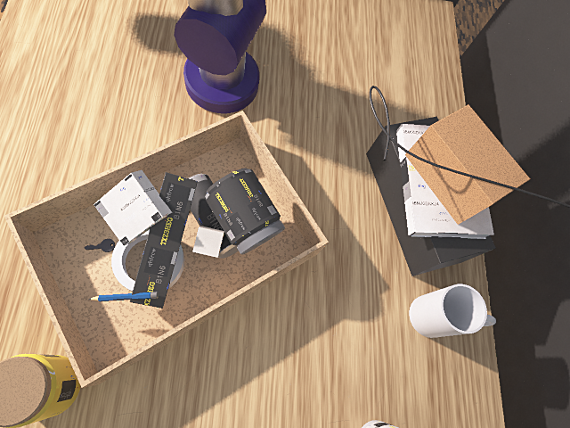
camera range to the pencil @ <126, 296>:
56 cm
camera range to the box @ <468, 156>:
54 cm
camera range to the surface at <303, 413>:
60 cm
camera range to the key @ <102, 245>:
63 cm
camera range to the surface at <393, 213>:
71 cm
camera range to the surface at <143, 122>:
72 cm
